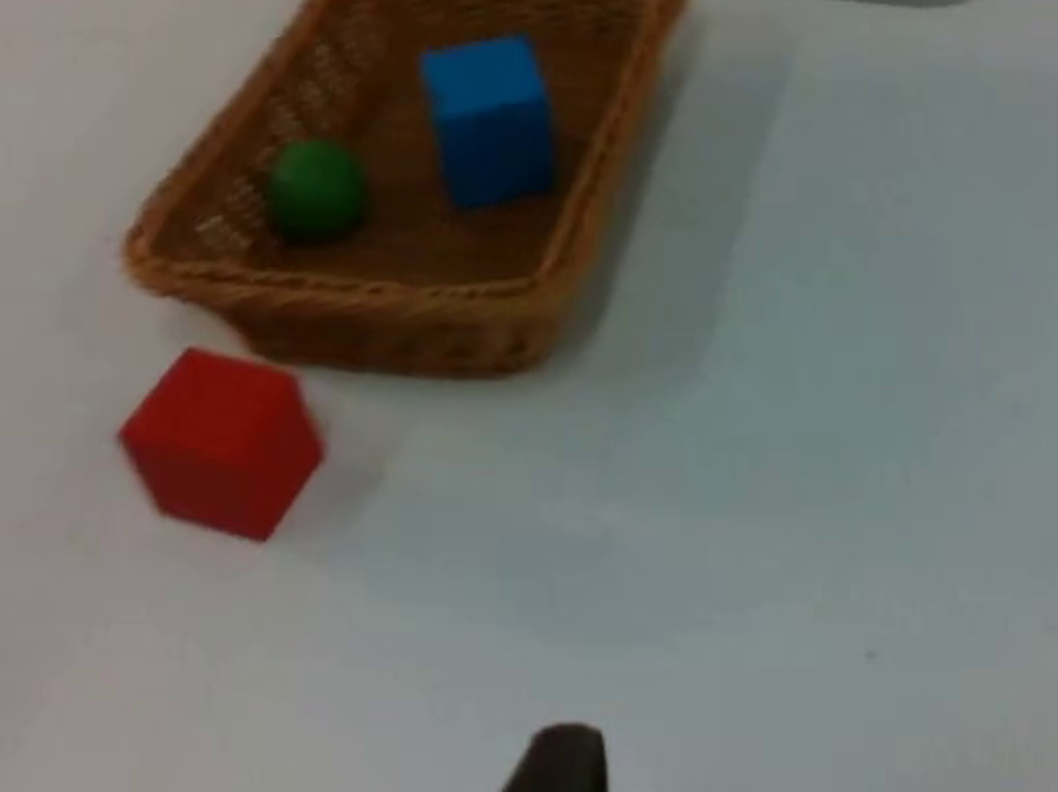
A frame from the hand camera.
Starting a slow downward pan at the top of the picture, which would a viewer see before the other: the green ball or the red cube at pixel (223, 446)? the green ball
If only the left half of the picture were kept, would the green ball be cropped out? no
Asked to hand over the right-hand one of the two as seen in the picture, which would you give, the blue cube at pixel (490, 115) or the green ball? the blue cube
To move the red cube at pixel (223, 446) closer to the middle of the picture, which way would it have to go, left or right? right
Which of the red cube at pixel (223, 446) or the green ball survives longer if the picture is cropped upward from its bottom? the green ball
